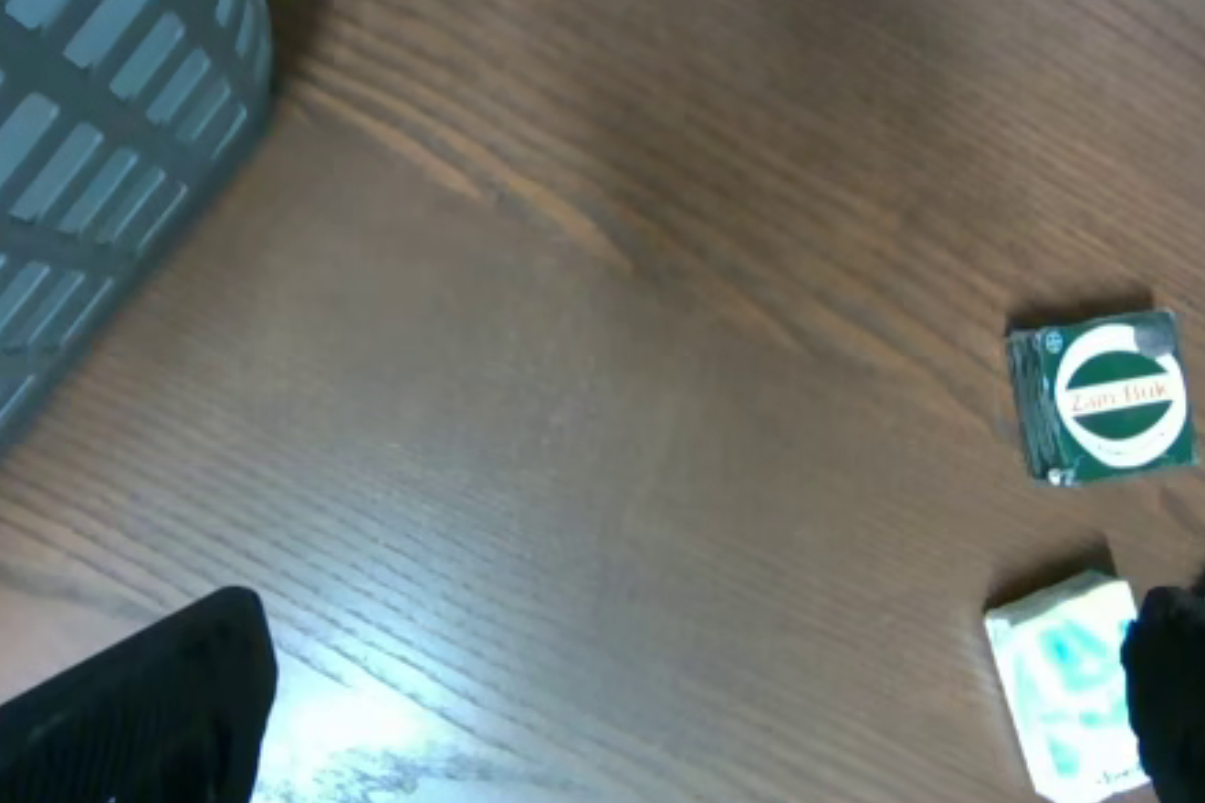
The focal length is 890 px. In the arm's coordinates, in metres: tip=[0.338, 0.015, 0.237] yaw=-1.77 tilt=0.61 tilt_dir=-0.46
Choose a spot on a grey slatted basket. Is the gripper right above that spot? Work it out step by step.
Grey slatted basket: at (42, 17)
Where the gripper would land: (571, 500)
Gap right in the image ≈ -0.118 m
Gap up in the image ≈ 0.107 m
Image right, in the arm's axes = (cos(yaw), sin(yaw)) = (cos(-1.77), sin(-1.77)) = (-0.198, -0.980)
Image up, in the arm's axes = (-sin(yaw), cos(yaw)) = (0.980, -0.198)
Move = gap right * image right + gap up * image up = -0.118 * (-0.198, -0.980) + 0.107 * (0.980, -0.198) = (0.128, 0.094) m
New position = tip + move = (0.338, 0.015) + (0.128, 0.094) = (0.466, 0.109) m
Distance to move = sqrt(0.128^2 + 0.094^2) = 0.159 m
Lined up (within 0.02 m)? 0.159 >= 0.02, so no
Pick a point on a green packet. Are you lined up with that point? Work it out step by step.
Green packet: at (1102, 393)
Where the gripper would land: (571, 500)
Gap right in the image ≈ 0.202 m
Gap up in the image ≈ 0.041 m
Image right, in the arm's axes = (cos(yaw), sin(yaw)) = (cos(-1.77), sin(-1.77)) = (-0.198, -0.980)
Image up, in the arm's axes = (-sin(yaw), cos(yaw)) = (0.980, -0.198)
Move = gap right * image right + gap up * image up = 0.202 * (-0.198, -0.980) + 0.041 * (0.980, -0.198) = (0.000, -0.206) m
New position = tip + move = (0.338, 0.015) + (0.000, -0.206) = (0.338, -0.191) m
Distance to move = sqrt(0.000^2 + (-0.206)^2) = 0.206 m
Lined up (within 0.02 m)? 0.206 >= 0.02, so no
